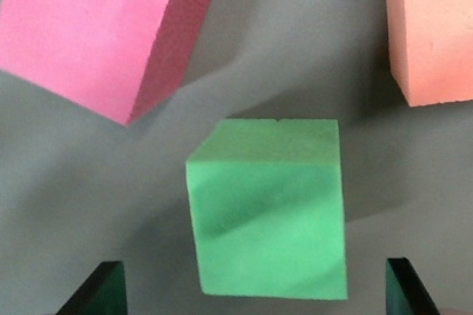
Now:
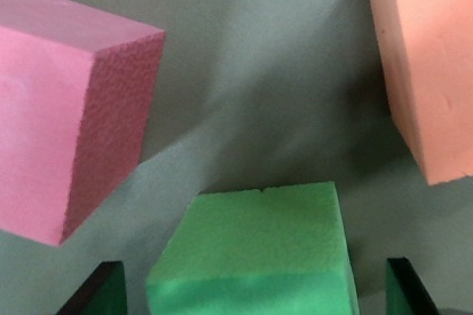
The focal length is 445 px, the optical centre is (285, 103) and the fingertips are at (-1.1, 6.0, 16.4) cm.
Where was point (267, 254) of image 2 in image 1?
[281, 153]
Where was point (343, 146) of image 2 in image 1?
[347, 91]
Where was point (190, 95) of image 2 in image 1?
[229, 35]
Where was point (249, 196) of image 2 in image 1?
[267, 122]
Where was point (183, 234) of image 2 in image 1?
[215, 139]
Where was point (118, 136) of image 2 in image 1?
[173, 55]
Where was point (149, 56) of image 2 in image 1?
out of view
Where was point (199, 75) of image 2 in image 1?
[239, 19]
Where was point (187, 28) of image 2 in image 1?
out of view
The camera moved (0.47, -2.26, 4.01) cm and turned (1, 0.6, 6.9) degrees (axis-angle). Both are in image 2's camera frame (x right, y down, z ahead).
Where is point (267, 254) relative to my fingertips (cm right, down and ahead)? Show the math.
Same point in image 1: (281, 153)
Lens distortion: small
With the camera's turn undone = (281, 153) rotated by (-1, -0.6, -6.9) degrees = (283, 161)
Disparity in y = 161 − 254 = -93 px
Pixels from centre = 161 − 103 = 58 px
Depth = (focal length × move down − pixels from centre × move ahead) / disparity = (445 × (-2.26) − 58 × 4.01) / (-93) = (-1005.7 − 232.58) / (-93) = -1238.28 / (-93) = 13.3 cm
Right of the camera = (x − centre x) × depth / focal length = (267 − 285) × 13.3 / 445 = -0.5 cm
Down from the camera = (y − centre y) × depth / focal length = (254 − 103) × 13.3 / 445 = 4.5 cm
Offset = (right, down, depth) − fingertips = (-0.5, 4.5, 13.3) − (-1.1, 6.0, 16.4) = (0.6, -1.5, -3.1) cm
Between the fingers? maybe
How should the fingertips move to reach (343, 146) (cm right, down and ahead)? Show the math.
Same point in image 1: (347, 91)
Lens distortion: small
With the camera's turn undone = (347, 91) rotated by (-1, -0.6, -6.9) degrees = (341, 92)
Disparity in y = 92 − 146 = -54 px
Pixels from centre = 92 − 103 = -11 px
Depth = (focal length × move down − pixels from centre × move ahead) / disparity = (445 × (-2.26) − (-11) × 4.01) / (-54) = (-1005.7 − (-44.11)) / (-54) = -961.59 / (-54) = 17.8 cm
Right of the camera = (x − centre x) × depth / focal length = (343 − 285) × 17.8 / 445 = 2.3 cm
Down from the camera = (y − centre y) × depth / focal length = (146 − 103) × 17.8 / 445 = 1.7 cm
Offset = (right, down, depth) − fingertips = (2.3, 1.7, 17.8) − (-1.1, 6.0, 16.4) = (3.4, -4.3, 1.4) cm
Between the fingers? no
